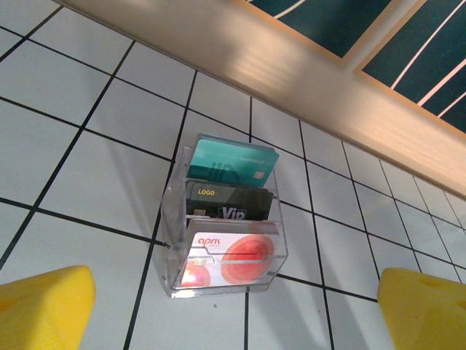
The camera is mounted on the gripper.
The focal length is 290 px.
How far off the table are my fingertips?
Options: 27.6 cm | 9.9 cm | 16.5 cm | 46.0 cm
16.5 cm
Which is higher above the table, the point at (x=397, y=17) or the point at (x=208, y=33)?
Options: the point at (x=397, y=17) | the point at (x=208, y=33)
the point at (x=397, y=17)
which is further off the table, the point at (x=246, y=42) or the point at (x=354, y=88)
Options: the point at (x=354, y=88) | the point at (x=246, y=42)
the point at (x=354, y=88)
